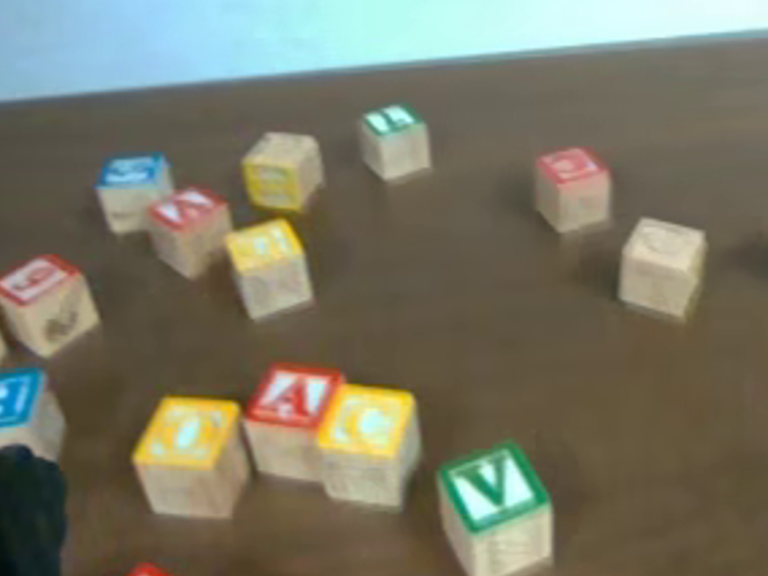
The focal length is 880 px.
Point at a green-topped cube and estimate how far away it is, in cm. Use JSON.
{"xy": [496, 501], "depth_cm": 29.1}
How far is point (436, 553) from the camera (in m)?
0.31
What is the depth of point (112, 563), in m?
0.31
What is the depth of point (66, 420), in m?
0.36
